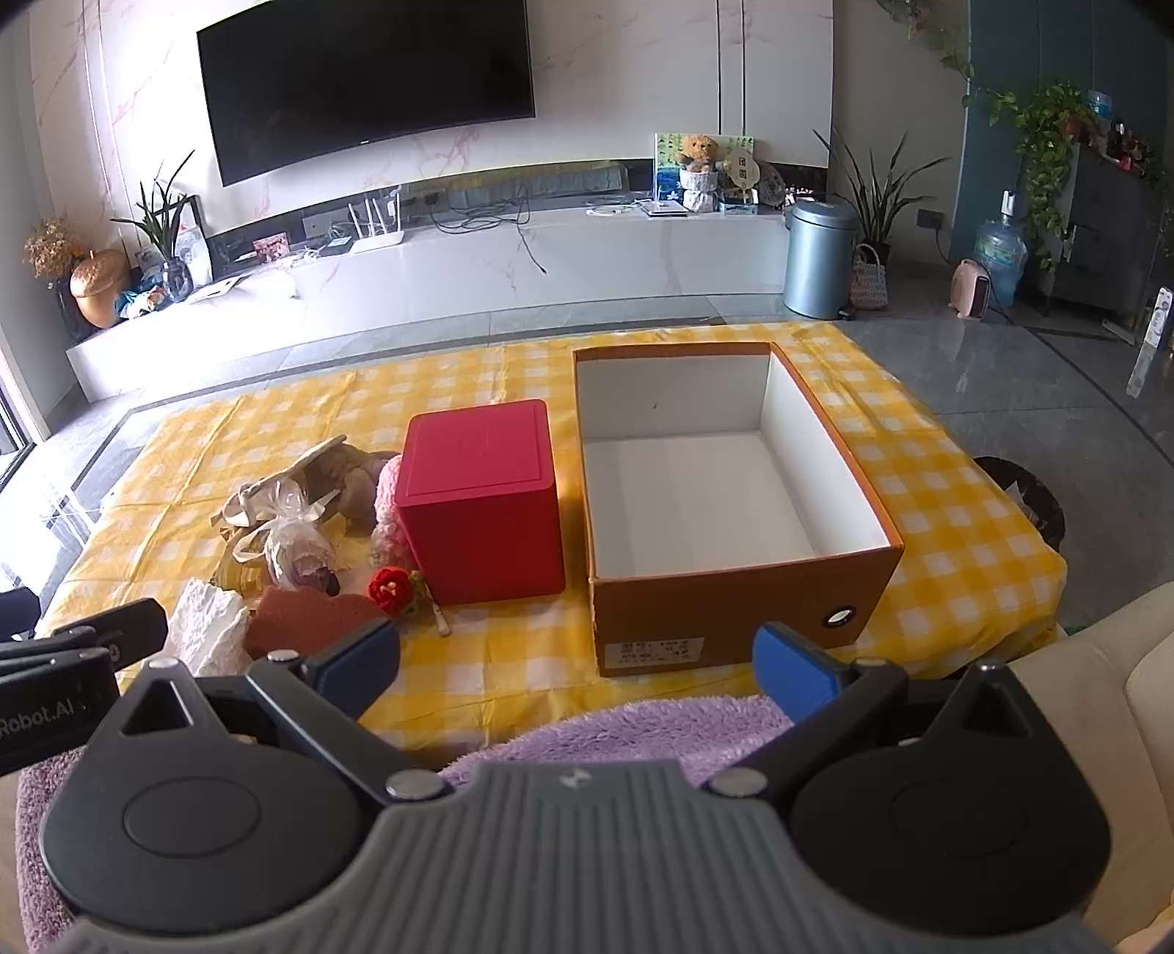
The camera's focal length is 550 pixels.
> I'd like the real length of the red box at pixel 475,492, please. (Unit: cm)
My estimate is 16.1cm.
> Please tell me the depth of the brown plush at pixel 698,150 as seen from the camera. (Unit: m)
Approximately 1.696m.
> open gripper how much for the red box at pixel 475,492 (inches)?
Probably around 4.5in.
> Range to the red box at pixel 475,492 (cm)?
Its depth is about 38.5cm.
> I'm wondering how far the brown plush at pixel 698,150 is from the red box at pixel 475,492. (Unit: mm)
I get 1878mm.
